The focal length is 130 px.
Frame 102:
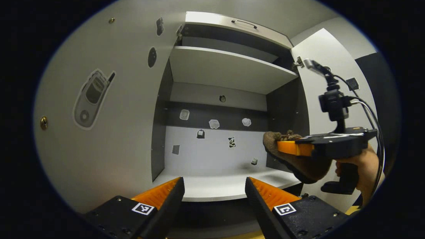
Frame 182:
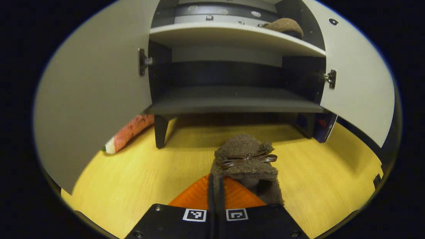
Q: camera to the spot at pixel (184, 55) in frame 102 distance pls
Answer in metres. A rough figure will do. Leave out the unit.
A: 0.34
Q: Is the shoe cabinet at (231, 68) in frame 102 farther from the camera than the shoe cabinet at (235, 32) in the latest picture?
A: Yep.
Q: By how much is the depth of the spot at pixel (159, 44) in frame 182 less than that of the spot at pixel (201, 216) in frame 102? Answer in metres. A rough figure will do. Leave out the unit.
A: 0.07
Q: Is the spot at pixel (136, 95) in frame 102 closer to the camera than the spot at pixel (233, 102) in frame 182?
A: Yep.
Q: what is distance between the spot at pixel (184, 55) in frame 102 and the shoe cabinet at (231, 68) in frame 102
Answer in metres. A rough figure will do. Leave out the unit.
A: 0.17
